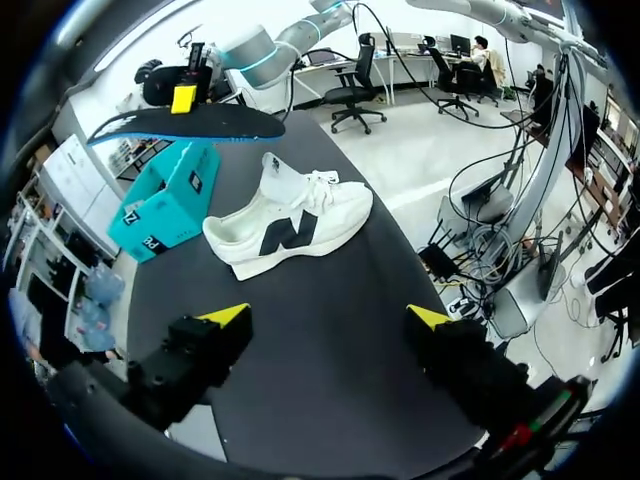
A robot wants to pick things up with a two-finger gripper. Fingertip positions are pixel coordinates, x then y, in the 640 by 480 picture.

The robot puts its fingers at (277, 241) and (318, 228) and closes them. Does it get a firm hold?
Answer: No

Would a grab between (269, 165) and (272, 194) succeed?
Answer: Yes

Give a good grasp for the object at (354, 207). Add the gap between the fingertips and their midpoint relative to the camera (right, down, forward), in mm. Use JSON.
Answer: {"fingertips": [[258, 175], [298, 162]], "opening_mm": 64, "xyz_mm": [-68, -97, 292]}

